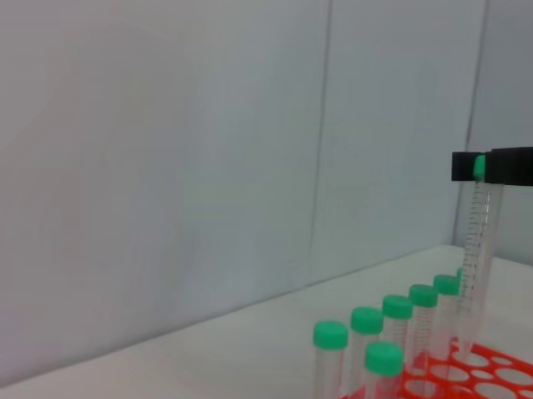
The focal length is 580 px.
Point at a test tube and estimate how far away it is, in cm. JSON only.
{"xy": [329, 333], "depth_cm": 33.6}
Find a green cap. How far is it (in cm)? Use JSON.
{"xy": [382, 355], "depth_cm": 31.5}
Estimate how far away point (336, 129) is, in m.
0.71
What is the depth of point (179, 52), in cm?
52.0
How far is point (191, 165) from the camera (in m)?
0.56
